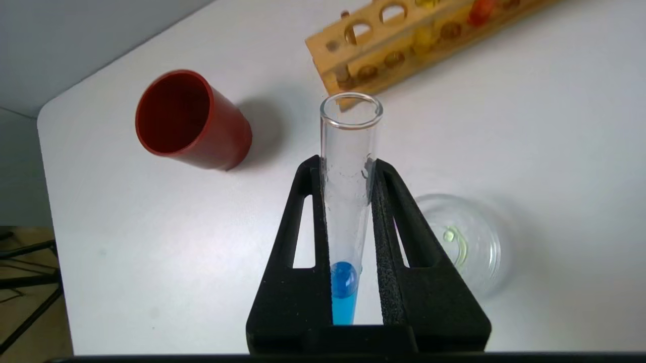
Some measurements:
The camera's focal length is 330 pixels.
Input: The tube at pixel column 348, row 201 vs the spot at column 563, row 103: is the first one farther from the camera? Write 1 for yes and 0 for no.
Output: 0
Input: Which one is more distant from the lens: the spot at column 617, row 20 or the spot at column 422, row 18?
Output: The spot at column 617, row 20 is further.
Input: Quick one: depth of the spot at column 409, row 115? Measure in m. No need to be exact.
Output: The spot at column 409, row 115 sits about 0.33 m away.
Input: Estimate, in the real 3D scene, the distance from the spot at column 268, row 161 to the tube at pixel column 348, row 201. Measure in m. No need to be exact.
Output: I'd say 0.25 m.
